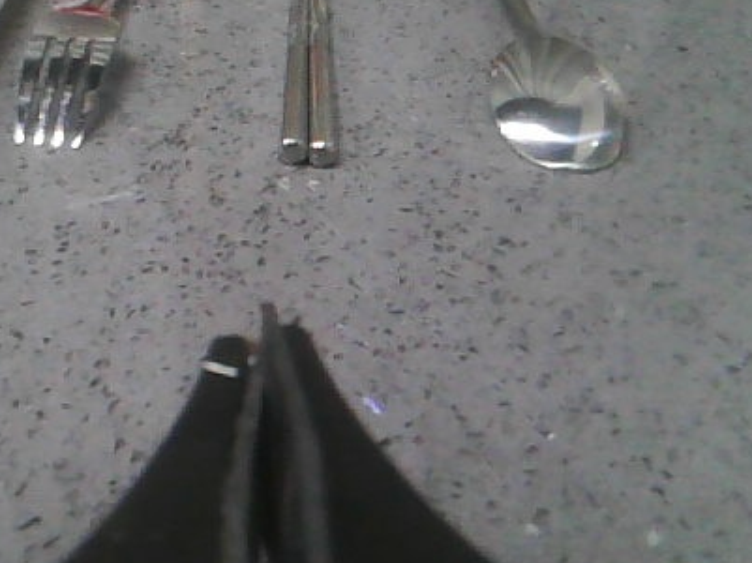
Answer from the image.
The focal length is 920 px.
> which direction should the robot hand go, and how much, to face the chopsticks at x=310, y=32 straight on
15mm right, 5mm up
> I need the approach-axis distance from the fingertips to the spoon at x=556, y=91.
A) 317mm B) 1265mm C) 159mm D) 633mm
C)
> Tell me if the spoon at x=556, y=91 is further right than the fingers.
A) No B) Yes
B)
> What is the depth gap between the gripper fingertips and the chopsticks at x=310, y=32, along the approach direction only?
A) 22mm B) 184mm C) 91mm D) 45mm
B)
